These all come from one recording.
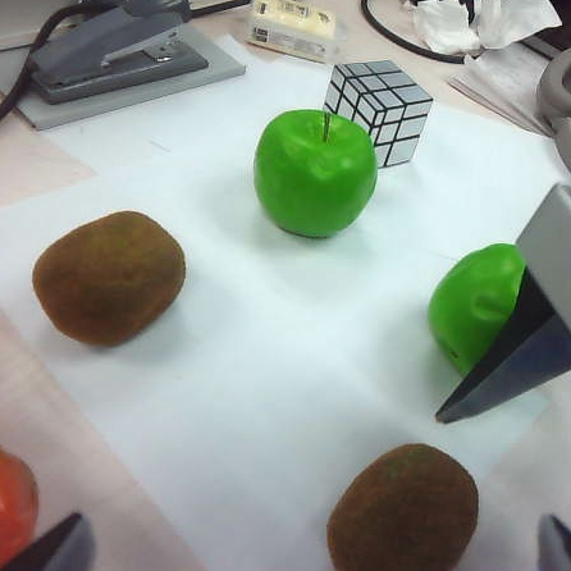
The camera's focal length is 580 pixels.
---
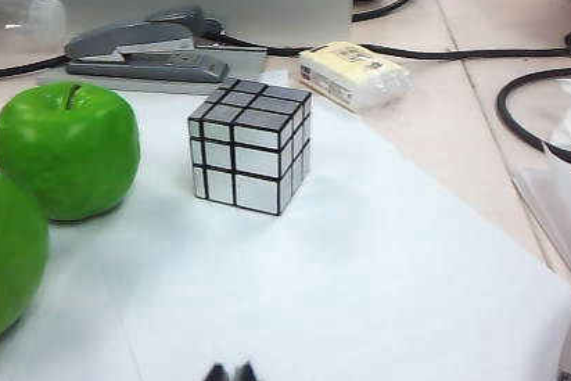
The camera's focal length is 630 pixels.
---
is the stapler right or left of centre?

Left

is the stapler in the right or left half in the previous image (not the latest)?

Left

